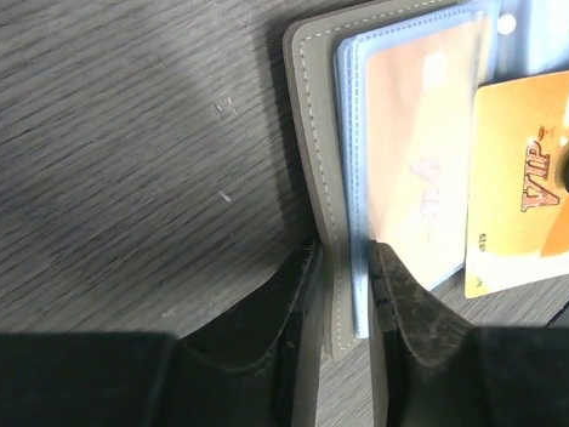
- the gold VIP credit card located at x=535, y=184 z-depth (centimetres): 17.6
- the grey cover located at x=303, y=136 observed depth (centimetres): 12.8
- depth reading for pixel x=12, y=21 (centimetres): 9.5
- the gold VIP credit card located at x=535, y=184 to the grey cover located at x=303, y=136 dist (centimetres): 9.7
- pixel x=538, y=110 camera distance (centimetres): 16.0
- pixel x=555, y=104 ↔ pixel x=538, y=110 distance (centimetres): 0.6
- pixel x=346, y=416 or pixel x=324, y=292 in front: pixel x=324, y=292
- pixel x=555, y=104 depth (centimetres): 16.0
